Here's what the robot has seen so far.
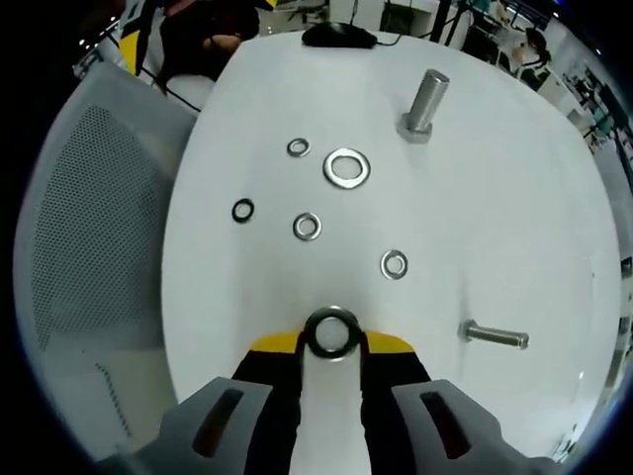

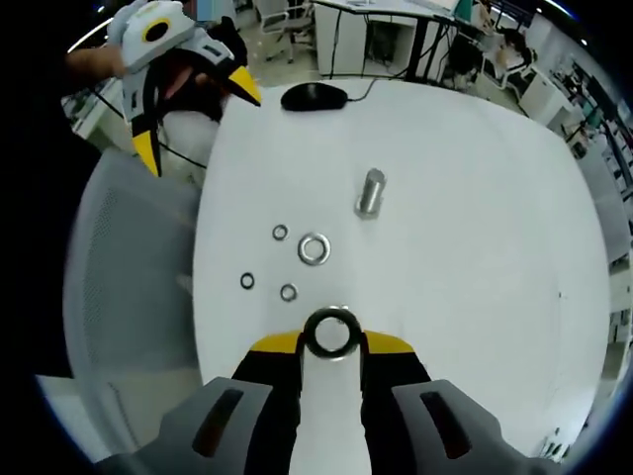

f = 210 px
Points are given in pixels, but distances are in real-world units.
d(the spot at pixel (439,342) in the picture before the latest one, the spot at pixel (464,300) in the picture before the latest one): 3.6 cm
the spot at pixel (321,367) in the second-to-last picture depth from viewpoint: 11.8 cm
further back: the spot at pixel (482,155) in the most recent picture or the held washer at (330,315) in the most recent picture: the spot at pixel (482,155) in the most recent picture
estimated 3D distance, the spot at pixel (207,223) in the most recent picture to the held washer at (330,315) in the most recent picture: 20.8 cm
